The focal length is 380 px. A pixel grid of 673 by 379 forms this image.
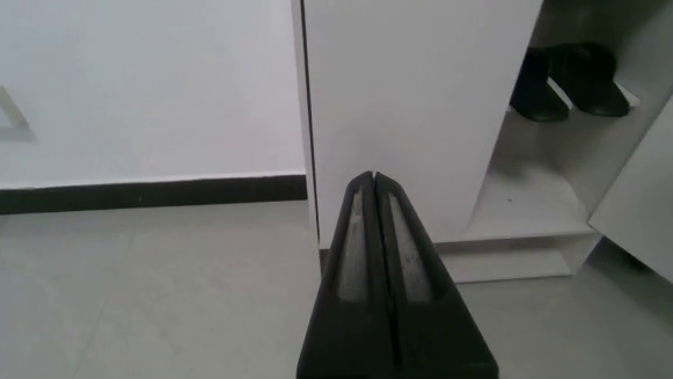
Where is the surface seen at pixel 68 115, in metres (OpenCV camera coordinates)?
(-0.446, -0.123, 0.642)

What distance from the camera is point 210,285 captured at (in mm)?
645

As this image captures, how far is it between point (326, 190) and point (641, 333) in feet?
1.816

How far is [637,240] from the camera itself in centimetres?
51.0

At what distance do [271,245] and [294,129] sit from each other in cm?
21.5

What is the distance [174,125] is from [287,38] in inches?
9.97

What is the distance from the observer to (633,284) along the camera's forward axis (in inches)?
25.23

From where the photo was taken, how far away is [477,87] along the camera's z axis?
1.272 ft

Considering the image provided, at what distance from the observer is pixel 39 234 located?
73.2 cm

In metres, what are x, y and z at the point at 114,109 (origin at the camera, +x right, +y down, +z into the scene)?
(-0.370, -0.133, 0.640)

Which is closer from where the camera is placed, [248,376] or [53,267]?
[248,376]

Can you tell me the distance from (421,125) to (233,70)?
1.125 ft

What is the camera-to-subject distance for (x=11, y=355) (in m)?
0.573

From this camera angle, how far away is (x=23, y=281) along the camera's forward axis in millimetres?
663

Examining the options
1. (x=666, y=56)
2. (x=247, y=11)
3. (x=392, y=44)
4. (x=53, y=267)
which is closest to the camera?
(x=392, y=44)

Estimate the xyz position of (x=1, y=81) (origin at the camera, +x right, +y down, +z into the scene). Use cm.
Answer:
(-51.7, -16.6, 59.9)

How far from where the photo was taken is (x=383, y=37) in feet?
1.121

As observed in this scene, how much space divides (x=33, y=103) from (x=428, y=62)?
2.090 ft

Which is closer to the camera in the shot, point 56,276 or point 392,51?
point 392,51

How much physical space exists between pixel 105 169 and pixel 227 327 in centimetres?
38.5

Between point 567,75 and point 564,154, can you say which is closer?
point 567,75

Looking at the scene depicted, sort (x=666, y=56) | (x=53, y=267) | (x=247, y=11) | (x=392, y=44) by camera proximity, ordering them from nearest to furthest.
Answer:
(x=392, y=44)
(x=666, y=56)
(x=247, y=11)
(x=53, y=267)

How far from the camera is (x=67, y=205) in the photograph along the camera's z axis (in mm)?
756
